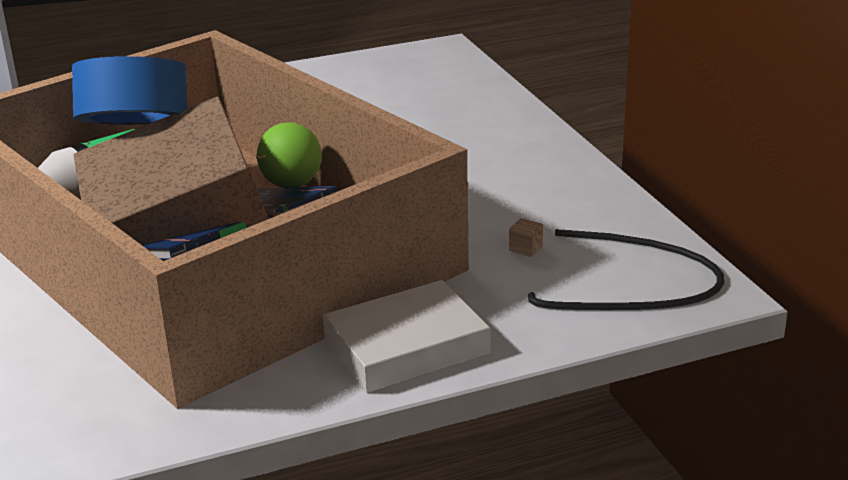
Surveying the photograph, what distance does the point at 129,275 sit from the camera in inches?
36.95

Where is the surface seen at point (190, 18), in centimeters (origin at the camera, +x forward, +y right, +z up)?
(367.2, -68.4, 64.9)

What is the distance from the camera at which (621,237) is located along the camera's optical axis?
1154mm

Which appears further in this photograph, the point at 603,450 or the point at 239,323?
the point at 603,450

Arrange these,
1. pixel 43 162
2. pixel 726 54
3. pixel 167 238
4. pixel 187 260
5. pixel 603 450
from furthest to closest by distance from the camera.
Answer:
pixel 603 450, pixel 726 54, pixel 43 162, pixel 167 238, pixel 187 260

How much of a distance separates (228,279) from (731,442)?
0.982 metres

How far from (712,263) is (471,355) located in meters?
0.253

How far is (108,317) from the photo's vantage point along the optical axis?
39.61 inches

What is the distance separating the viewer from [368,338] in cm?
98.7

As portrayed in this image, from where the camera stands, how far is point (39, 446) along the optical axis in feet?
3.031

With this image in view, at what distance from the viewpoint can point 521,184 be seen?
1264 mm

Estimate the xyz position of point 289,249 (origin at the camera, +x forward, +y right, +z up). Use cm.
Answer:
(97.3, -10.4, -0.7)

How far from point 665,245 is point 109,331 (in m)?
0.495

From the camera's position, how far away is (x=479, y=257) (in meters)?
1.142

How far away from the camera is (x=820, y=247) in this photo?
1424 millimetres

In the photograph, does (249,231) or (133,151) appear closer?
(249,231)

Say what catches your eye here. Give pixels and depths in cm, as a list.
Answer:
- block (525,237): 113.1 cm

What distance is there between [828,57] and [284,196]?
61.2 centimetres
